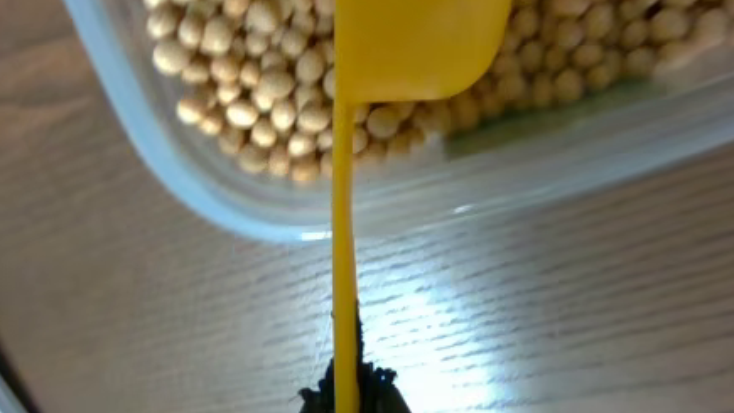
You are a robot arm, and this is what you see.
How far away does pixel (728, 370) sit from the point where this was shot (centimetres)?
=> around 19.6 cm
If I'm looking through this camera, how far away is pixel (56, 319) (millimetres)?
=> around 224 mm
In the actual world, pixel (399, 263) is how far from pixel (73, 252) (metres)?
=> around 0.131 m
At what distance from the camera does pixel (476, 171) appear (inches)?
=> around 4.6 in
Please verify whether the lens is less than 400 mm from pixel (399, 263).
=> yes
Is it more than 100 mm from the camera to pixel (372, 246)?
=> yes
